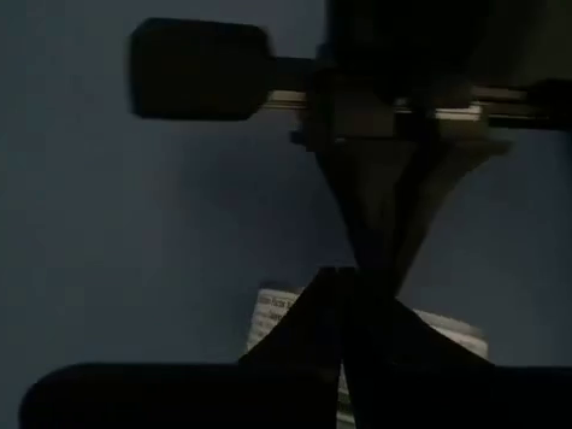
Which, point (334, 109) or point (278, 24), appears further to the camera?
point (278, 24)

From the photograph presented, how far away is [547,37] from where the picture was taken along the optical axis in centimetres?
7.6

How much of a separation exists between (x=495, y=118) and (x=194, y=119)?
106 mm

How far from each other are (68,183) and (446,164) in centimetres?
16.3

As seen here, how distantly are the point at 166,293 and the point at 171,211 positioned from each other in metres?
0.038

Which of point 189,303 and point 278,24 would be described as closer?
point 189,303

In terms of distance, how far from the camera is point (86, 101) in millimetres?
193

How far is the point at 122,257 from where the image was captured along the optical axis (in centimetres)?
17.7

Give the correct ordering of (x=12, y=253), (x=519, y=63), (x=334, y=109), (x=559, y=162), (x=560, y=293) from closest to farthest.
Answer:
(x=519, y=63) → (x=334, y=109) → (x=12, y=253) → (x=560, y=293) → (x=559, y=162)

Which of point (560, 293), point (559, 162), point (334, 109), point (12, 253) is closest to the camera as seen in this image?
point (334, 109)

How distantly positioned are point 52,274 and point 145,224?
43 millimetres

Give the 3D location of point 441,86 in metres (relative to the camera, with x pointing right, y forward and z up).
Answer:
(0.051, 0.127, 0.042)

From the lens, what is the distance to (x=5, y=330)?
6.40 inches

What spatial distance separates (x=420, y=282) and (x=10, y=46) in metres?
0.234

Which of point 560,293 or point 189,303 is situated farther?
point 560,293

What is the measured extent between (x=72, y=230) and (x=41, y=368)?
0.058m

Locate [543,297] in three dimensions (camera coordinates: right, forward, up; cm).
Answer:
(14.0, 20.6, -4.5)

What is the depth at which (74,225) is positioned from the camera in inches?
6.98

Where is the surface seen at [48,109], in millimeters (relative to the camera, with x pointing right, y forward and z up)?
(-113, 189, 50)

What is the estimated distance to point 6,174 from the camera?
0.178m

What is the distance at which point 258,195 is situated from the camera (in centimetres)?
19.5

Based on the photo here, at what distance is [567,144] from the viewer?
0.776 ft

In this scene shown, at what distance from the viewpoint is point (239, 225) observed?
0.621 ft
